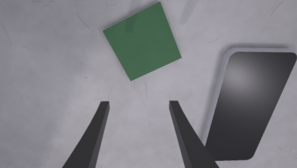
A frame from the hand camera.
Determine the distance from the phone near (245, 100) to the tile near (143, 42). 131 mm
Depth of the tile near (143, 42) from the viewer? 157 mm
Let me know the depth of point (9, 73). 159 mm
